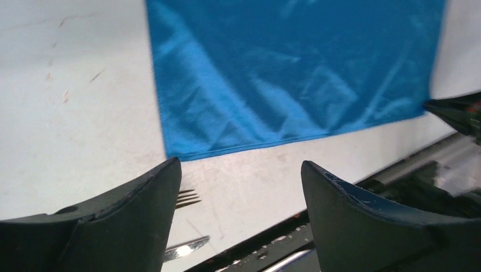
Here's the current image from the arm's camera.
How far apart sideways are the gripper tips and the cloth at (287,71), and in what direction? -> right by 0.061m
How far apart sideways are the gripper tips and the fork, and in what direction? -> left by 0.063m
How much approach distance remains between the fingertips and the cloth? -> 0.181m
What is the remaining forward travel for the fingers to reach the fork? -> 0.049m
